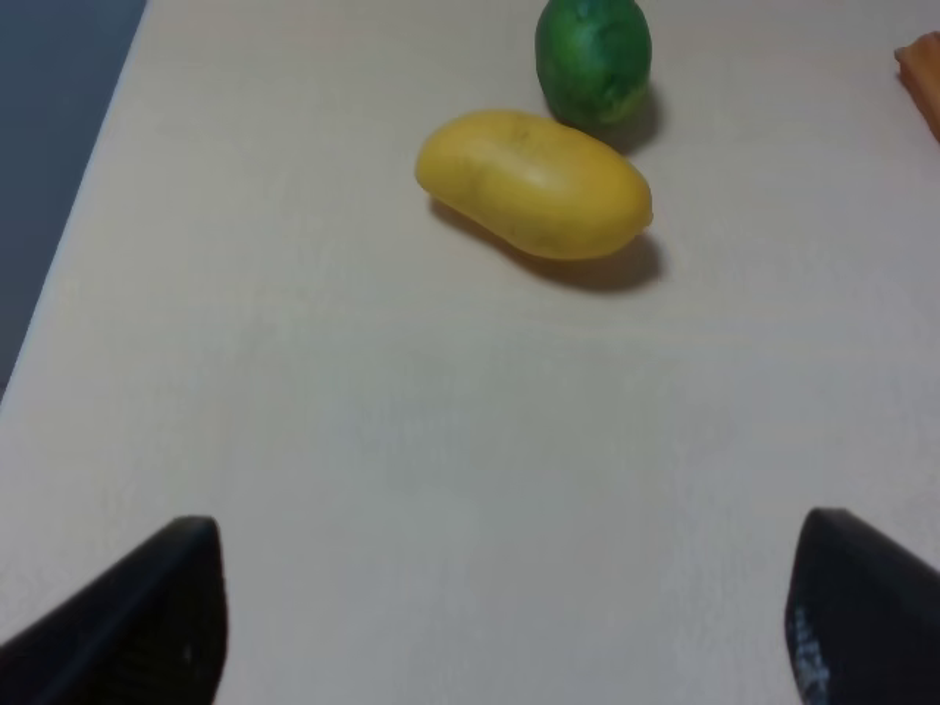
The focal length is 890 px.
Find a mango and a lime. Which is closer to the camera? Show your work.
Mango: pixel (536, 182), depth ≈ 37.8 cm
Lime: pixel (591, 60), depth ≈ 45.7 cm
Comparison: 37.8 < 45.7
Answer: mango
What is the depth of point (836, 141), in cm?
48.3
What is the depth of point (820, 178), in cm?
46.4
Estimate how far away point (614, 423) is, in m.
0.37
